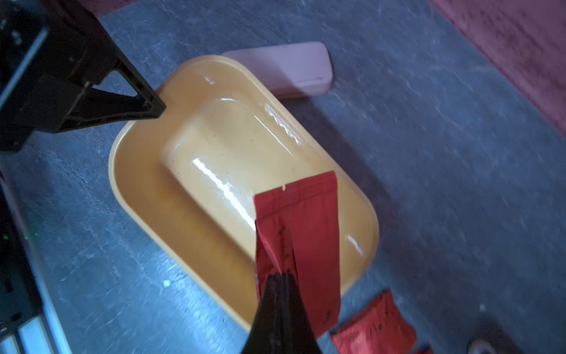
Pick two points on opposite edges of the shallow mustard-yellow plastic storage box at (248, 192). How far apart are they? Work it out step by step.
Actual span: about 16.2 cm
Opposite edges: (178, 262), (309, 133)
Span in pixels = sqrt((309 - 178)^2 + (262 - 133)^2) = 184 px
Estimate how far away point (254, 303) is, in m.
0.211
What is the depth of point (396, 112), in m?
0.308
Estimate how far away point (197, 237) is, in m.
0.222
